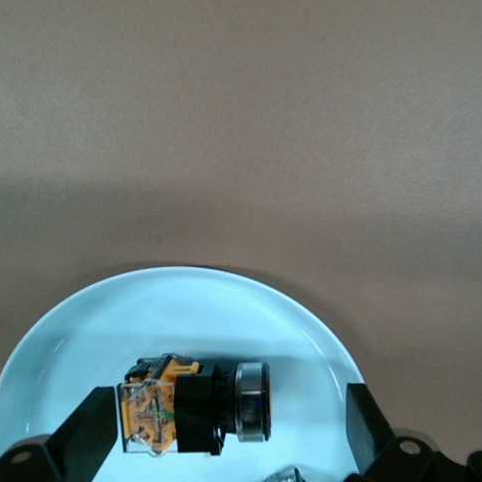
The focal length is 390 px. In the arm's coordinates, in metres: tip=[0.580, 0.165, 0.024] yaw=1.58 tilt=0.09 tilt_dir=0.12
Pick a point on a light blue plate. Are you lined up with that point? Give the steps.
Light blue plate: pixel (83, 332)
Going straight down, the gripper lands at: (235, 378)
Error right in the picture ≈ -0.077 m
Error up in the picture ≈ 0.015 m
Picture right, in the arm's axes = (cos(yaw), sin(yaw)) = (cos(1.58), sin(1.58)) = (-0.009, 1.000)
Picture up, in the arm's axes = (-sin(yaw), cos(yaw)) = (-1.000, -0.009)
Move = error right × picture right + error up × picture up = -0.077 × (-0.009, 1.000) + 0.015 × (-1.000, -0.009) = (-0.014, -0.077) m
Goal = tip + move = (0.580, 0.165) + (-0.014, -0.077) = (0.566, 0.088) m
Distance to move = √((-0.014)² + (-0.077)²) = 0.078 m
Lined up (within 0.02 m)? 0.078 ≥ 0.02, so no
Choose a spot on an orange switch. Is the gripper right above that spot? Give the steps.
Orange switch: pixel (196, 408)
Going straight down, the gripper lands at: (235, 378)
Error right in the picture ≈ -0.017 m
Error up in the picture ≈ -0.009 m
Picture right, in the arm's axes = (cos(yaw), sin(yaw)) = (cos(1.58), sin(1.58)) = (-0.009, 1.000)
Picture up, in the arm's axes = (-sin(yaw), cos(yaw)) = (-1.000, -0.009)
Move = error right × picture right + error up × picture up = -0.017 × (-0.009, 1.000) + (-0.009) × (-1.000, -0.009) = (0.009, -0.017) m
Goal = tip + move = (0.580, 0.165) + (0.009, -0.017) = (0.589, 0.148) m
Distance to move = √(0.009² + (-0.017)²) = 0.019 m
Lined up (within 0.02 m)? 0.019 < 0.02, so yes
